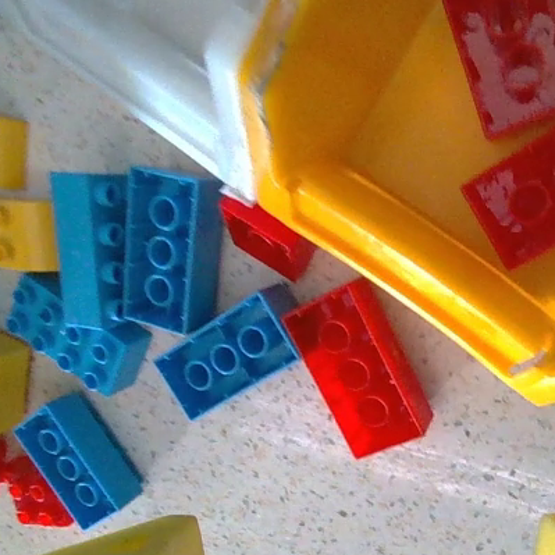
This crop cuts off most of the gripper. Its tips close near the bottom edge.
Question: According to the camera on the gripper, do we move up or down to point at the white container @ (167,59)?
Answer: up

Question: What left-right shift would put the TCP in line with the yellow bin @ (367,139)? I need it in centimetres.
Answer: 0.1 right

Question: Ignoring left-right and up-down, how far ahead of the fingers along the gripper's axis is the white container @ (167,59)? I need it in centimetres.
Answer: 14.2

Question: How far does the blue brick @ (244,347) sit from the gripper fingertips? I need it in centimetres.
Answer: 13.9

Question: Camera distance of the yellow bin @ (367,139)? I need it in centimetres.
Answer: 19.8

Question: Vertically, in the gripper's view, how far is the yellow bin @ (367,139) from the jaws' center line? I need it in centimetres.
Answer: 5.0 up

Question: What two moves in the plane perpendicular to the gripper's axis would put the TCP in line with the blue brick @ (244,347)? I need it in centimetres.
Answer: 4.8 left, 2.8 down

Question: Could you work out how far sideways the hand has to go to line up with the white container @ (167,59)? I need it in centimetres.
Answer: 6.8 left

